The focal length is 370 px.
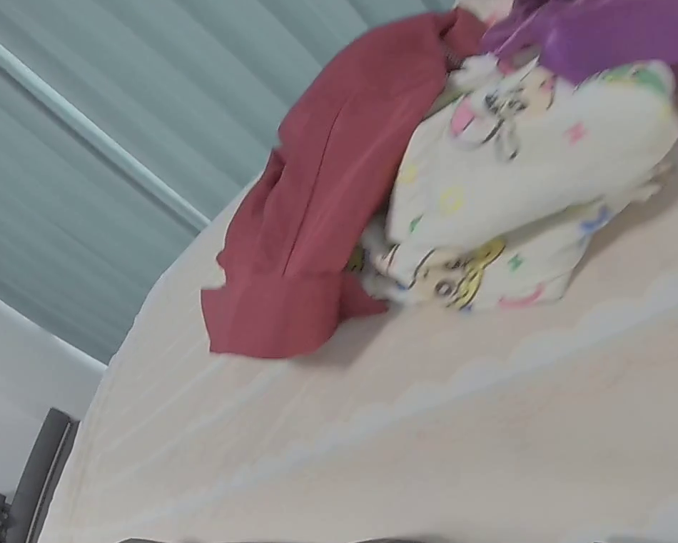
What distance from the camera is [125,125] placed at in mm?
1494

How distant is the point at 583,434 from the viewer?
0.10 meters

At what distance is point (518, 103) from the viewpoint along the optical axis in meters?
0.17

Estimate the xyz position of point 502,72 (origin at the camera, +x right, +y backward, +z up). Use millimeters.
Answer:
(102, -228, 139)

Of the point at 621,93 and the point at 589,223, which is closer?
the point at 621,93

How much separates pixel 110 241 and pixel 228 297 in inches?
79.12

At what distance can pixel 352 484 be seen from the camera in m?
0.15

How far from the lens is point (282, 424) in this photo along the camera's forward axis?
0.22 meters

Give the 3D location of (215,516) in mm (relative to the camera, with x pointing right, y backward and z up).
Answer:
(-91, -213, -159)

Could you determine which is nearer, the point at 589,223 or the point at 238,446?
the point at 589,223

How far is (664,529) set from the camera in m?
0.06

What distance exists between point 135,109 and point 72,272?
1064mm

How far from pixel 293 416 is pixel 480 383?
4.97 inches

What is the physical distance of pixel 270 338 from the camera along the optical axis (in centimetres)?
19.0

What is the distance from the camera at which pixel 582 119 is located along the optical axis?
0.381 ft

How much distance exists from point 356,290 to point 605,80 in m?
0.16

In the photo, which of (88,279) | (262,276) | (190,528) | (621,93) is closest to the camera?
(621,93)

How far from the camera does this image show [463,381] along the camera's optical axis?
0.478 feet

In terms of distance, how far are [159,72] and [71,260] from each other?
1.17m

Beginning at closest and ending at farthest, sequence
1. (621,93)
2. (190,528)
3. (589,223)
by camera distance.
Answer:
(621,93) < (589,223) < (190,528)

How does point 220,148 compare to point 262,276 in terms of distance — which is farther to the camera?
point 220,148

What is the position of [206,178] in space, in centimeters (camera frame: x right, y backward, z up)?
(-58.0, -164.6, 41.5)

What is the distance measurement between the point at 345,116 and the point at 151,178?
166.8 centimetres
